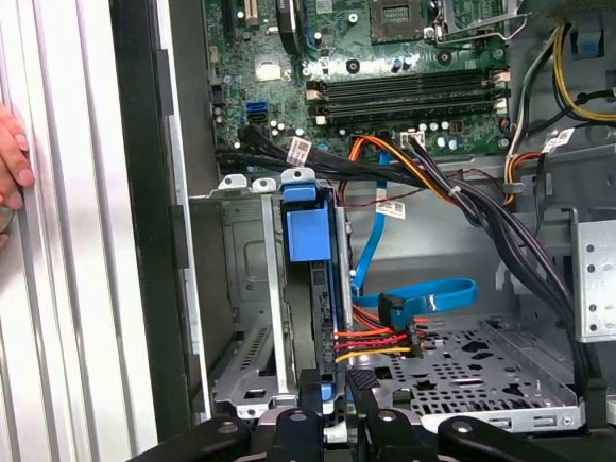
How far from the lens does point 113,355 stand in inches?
15.62

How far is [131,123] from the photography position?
0.660ft

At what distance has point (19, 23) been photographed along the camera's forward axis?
37.7 cm

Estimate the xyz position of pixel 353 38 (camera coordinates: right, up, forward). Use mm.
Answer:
(37, 159, 345)

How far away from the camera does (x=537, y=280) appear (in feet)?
0.803

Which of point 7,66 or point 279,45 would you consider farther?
point 7,66

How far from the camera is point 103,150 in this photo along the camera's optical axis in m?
0.382

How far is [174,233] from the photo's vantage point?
20.8 cm

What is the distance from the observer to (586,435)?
20.6 cm

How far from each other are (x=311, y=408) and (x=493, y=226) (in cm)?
19.9

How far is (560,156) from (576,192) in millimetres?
25

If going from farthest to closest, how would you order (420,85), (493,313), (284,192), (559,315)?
(493,313)
(420,85)
(559,315)
(284,192)

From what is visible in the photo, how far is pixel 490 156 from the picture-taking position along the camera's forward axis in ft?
1.163

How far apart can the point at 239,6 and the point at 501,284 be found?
0.302 meters

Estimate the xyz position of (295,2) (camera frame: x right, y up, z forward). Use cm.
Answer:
(-0.8, 15.3, 27.8)

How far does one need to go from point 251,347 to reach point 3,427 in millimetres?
289

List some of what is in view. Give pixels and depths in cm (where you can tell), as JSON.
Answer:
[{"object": "blue ribbon cable", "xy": [427, 297]}, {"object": "disk", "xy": [310, 234], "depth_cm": 21.8}]

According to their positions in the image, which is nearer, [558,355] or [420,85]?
[558,355]
